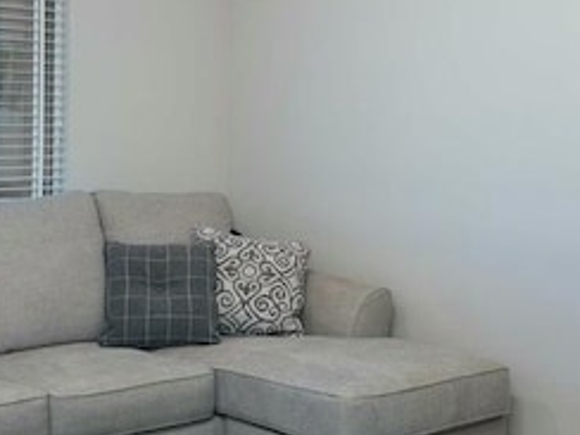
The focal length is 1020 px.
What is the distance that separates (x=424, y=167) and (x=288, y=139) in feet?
2.45

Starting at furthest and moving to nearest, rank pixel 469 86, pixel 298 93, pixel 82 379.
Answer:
1. pixel 298 93
2. pixel 469 86
3. pixel 82 379

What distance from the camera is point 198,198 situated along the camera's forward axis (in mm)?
4195

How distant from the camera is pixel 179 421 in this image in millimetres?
3216

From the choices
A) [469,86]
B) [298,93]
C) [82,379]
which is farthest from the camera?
[298,93]

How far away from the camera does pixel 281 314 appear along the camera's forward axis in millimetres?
3810

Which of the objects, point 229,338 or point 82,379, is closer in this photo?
point 82,379

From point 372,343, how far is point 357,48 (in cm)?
119

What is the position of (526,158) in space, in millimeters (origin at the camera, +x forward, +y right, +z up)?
(3477, 777, 201)

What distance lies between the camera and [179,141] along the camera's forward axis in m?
4.44

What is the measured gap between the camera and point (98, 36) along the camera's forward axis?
412 cm

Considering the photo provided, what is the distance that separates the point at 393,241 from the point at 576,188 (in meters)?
0.80

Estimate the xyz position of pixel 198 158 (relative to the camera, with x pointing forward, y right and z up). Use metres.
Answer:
(4.53, -0.41, 0.27)

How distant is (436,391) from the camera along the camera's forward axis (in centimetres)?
316

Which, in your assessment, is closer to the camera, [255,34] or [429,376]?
[429,376]

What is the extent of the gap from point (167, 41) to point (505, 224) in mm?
1688

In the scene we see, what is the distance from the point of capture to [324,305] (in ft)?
12.7

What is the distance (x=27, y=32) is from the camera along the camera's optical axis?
13.0 ft

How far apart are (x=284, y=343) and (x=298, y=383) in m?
0.51

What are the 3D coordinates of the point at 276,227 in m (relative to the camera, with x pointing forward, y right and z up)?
(4.40, -0.06, -0.04)

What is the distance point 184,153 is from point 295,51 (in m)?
0.67

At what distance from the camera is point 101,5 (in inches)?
162
